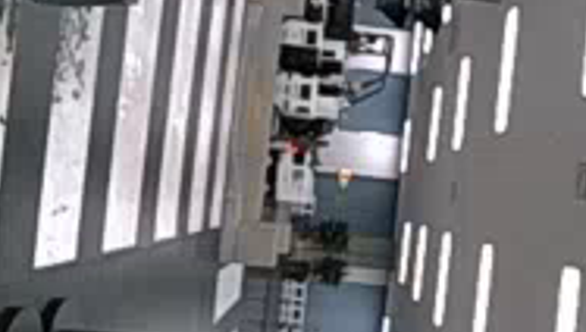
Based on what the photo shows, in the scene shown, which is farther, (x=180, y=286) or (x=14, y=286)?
(x=180, y=286)

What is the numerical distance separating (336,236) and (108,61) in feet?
22.061

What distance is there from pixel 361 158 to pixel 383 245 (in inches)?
51.16

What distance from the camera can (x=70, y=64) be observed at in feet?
8.798

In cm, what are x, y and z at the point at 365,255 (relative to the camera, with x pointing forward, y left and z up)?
(957.9, -103.9, -127.7)

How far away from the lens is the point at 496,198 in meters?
6.169

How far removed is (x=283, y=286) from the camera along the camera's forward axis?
920.8 centimetres

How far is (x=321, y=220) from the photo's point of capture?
9662 mm

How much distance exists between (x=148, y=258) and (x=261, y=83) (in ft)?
9.502

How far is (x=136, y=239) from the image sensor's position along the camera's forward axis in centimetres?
366.3

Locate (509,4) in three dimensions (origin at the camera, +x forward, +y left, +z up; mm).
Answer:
(6443, -2098, 1568)

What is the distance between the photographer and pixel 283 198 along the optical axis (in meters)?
8.120

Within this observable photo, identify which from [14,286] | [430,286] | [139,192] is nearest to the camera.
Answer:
[14,286]

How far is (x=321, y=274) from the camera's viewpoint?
30.771 ft

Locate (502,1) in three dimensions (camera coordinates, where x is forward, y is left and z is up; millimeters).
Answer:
(6681, -2110, 1655)

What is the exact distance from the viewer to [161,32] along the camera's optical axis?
3831 mm

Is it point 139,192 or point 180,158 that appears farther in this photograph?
point 180,158

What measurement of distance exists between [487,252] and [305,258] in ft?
12.027

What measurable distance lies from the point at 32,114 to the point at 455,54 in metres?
6.503

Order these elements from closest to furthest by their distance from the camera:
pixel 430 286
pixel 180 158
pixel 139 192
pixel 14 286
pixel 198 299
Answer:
pixel 14 286 < pixel 139 192 < pixel 180 158 < pixel 198 299 < pixel 430 286

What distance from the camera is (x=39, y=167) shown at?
2.462m

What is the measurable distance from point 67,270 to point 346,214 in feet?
23.330

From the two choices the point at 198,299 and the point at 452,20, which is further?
the point at 452,20
